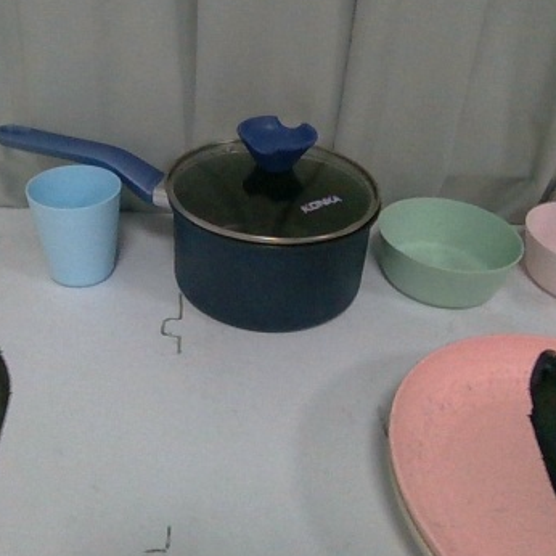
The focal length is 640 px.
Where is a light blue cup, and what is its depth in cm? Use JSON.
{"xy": [66, 211], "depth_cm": 49.3}
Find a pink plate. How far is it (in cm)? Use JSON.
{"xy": [492, 524], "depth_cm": 35.2}
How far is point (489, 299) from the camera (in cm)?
54.5
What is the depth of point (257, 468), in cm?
39.0
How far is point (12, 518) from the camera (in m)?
0.360
